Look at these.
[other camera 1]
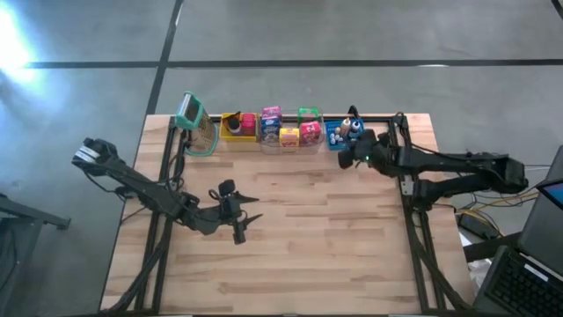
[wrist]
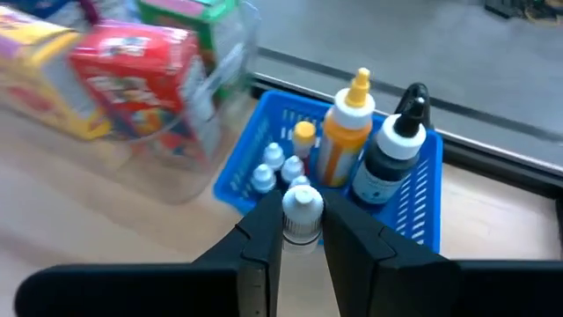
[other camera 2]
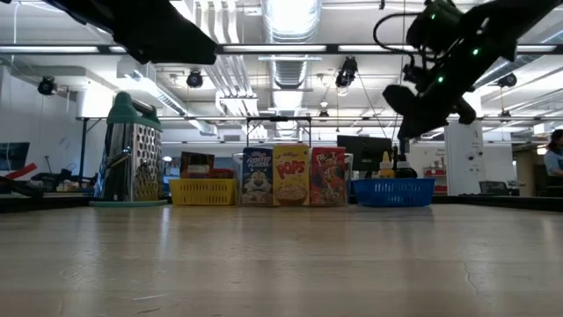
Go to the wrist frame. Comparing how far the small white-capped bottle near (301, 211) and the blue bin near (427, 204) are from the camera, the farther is the blue bin.
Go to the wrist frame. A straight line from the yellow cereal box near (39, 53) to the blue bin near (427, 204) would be 278 millimetres long.
